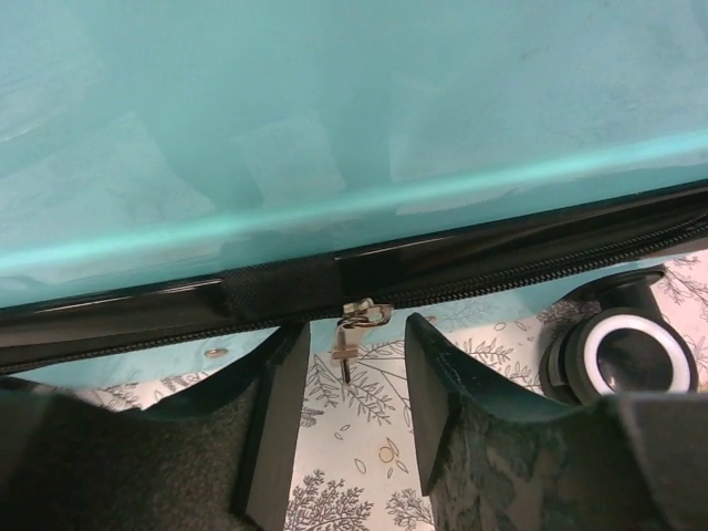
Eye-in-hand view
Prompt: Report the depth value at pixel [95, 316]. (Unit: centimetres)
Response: 11.1

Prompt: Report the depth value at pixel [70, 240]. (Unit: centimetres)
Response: 9.2

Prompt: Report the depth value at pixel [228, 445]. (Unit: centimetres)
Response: 6.2

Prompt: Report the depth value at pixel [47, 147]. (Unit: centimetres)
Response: 7.2

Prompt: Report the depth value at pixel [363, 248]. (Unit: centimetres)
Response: 11.4

